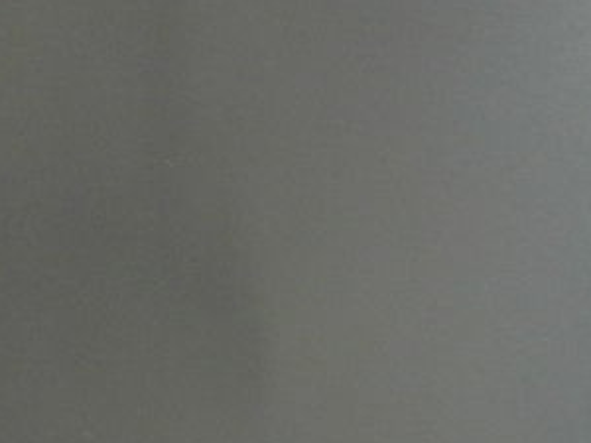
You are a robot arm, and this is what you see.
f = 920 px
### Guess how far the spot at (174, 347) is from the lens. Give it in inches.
roughly 10.7 in

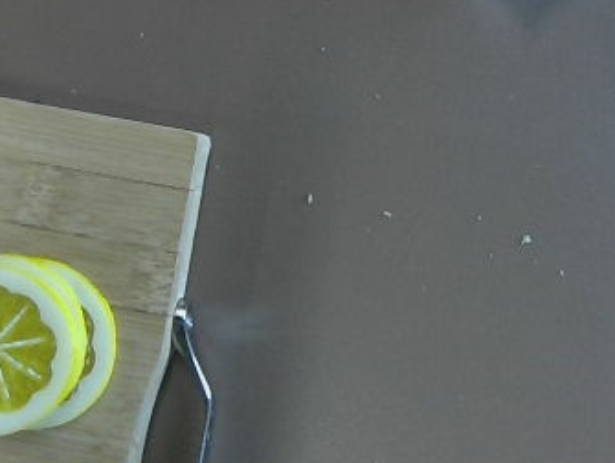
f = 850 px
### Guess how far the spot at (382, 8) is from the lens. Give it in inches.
roughly 12.2 in

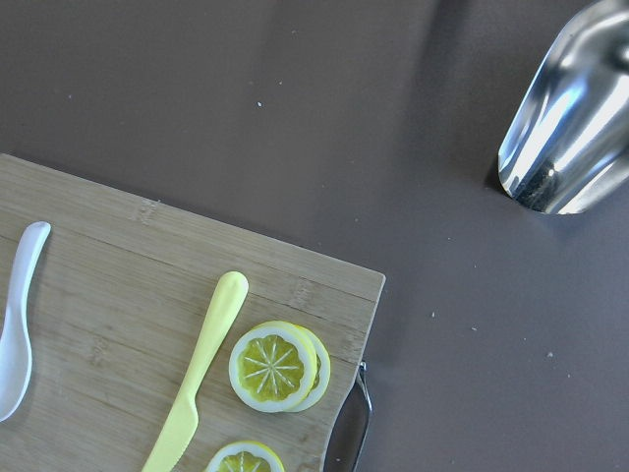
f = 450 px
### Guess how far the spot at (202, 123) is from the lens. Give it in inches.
roughly 14.5 in

